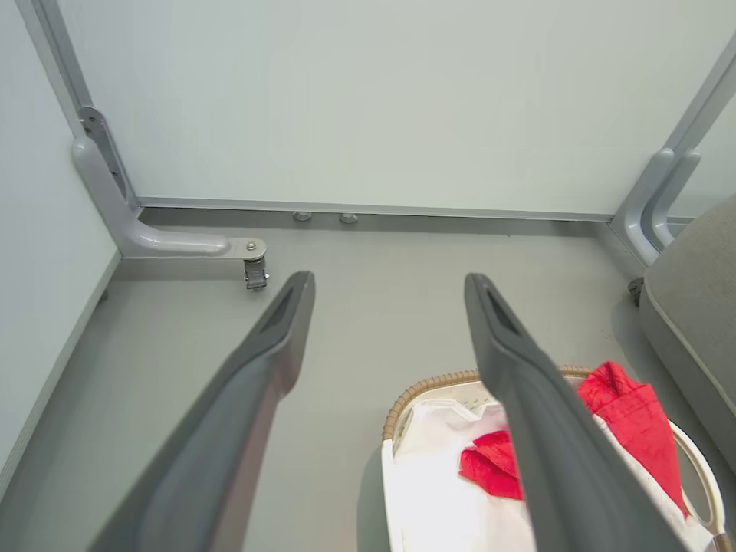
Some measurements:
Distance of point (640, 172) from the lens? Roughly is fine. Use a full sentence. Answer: Relative to the camera, point (640, 172) sits at a depth of 68cm.
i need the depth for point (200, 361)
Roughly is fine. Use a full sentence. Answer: The distance from the camera to point (200, 361) comes out to 54cm.
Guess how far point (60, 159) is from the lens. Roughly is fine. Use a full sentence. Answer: Seen from the camera, point (60, 159) lies at a depth of 42cm.
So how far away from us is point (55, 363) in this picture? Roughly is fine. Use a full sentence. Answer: The camera depth at point (55, 363) is 43cm.
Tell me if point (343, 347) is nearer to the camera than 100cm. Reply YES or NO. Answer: YES
